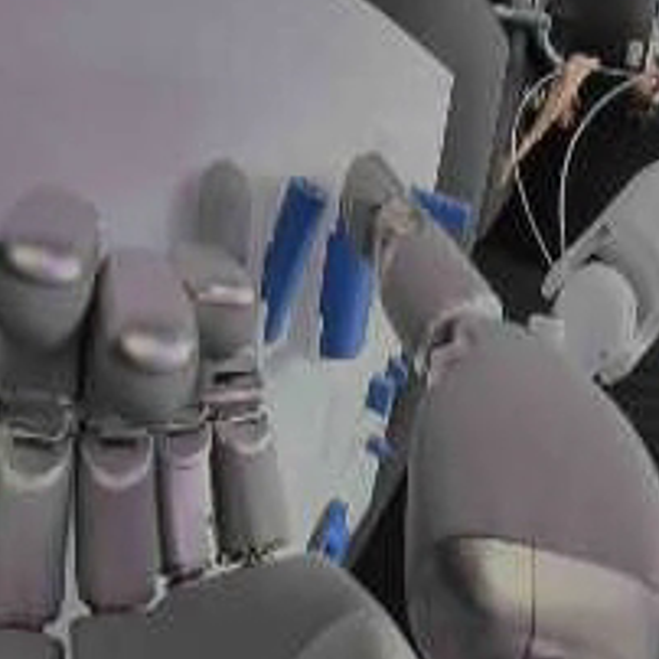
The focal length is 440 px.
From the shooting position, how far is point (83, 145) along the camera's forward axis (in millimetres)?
88

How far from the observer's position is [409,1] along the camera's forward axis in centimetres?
23.1

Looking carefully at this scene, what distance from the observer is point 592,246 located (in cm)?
39.2

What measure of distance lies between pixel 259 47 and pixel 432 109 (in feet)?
0.691

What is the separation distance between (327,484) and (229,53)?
25.6 cm

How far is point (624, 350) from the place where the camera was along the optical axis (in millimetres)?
359

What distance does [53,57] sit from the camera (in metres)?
0.075

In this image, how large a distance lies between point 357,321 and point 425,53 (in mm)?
178

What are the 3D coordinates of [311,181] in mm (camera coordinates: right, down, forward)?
(-7, -50, 180)

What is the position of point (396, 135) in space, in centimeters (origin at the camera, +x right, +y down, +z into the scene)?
(4.2, -9.4, 25.4)

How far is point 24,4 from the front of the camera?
6.5cm

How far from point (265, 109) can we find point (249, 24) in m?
0.025

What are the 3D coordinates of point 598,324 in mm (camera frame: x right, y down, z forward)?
(242, -1, 355)

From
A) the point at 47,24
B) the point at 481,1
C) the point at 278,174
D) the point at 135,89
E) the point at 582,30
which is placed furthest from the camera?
the point at 582,30

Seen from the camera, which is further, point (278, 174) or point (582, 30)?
point (582, 30)

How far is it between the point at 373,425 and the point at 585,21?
3.980 ft

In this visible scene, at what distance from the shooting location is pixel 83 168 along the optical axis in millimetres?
90

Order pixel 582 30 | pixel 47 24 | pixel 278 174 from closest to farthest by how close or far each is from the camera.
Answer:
pixel 47 24 < pixel 278 174 < pixel 582 30

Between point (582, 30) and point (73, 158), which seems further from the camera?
point (582, 30)

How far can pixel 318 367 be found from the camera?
236 mm

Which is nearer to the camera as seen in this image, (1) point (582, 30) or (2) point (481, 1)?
(2) point (481, 1)

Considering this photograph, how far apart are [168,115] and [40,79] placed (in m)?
0.038

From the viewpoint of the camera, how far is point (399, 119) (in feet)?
0.828
